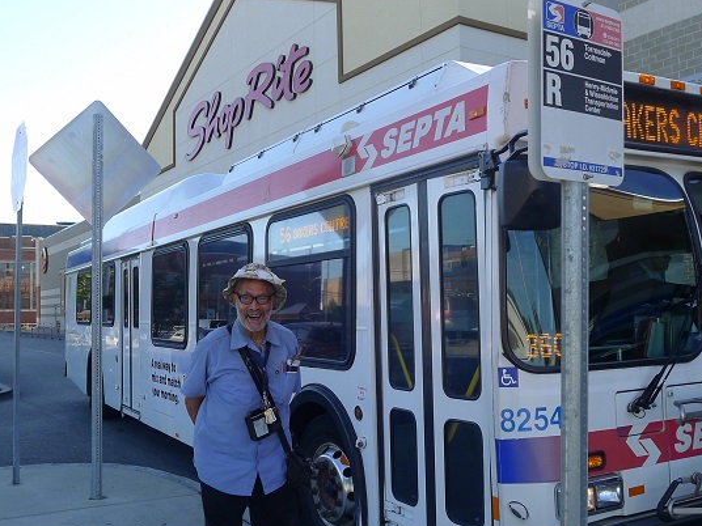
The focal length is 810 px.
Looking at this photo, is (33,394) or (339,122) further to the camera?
(33,394)

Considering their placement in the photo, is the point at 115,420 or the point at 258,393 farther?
the point at 115,420

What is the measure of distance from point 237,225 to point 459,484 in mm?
3486

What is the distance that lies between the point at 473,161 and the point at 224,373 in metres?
1.67

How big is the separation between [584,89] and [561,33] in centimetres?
20

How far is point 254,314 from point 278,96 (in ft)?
66.3

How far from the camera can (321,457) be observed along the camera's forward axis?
5.55 metres

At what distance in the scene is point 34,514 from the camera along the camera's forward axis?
6.34 m

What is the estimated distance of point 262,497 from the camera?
381 cm

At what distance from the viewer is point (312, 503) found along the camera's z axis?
5.75 meters

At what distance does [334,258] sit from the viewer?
5466mm

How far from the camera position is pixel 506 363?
12.9 ft

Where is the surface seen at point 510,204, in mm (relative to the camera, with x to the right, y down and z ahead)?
(688, -251, 3511)

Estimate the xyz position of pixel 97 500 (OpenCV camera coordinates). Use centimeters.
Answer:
(-215, 202, 676)

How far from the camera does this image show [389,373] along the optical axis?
488cm

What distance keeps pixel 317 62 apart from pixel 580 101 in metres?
19.6

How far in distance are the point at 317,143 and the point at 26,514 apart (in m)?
3.75

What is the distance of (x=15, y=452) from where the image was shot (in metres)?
7.23

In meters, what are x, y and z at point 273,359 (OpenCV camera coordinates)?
(-0.38, 0.46, 3.87)

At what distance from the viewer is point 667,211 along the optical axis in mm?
4401

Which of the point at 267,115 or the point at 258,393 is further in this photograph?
the point at 267,115

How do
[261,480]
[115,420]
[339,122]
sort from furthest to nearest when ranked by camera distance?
1. [115,420]
2. [339,122]
3. [261,480]

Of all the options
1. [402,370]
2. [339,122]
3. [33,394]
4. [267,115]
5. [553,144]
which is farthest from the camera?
[267,115]
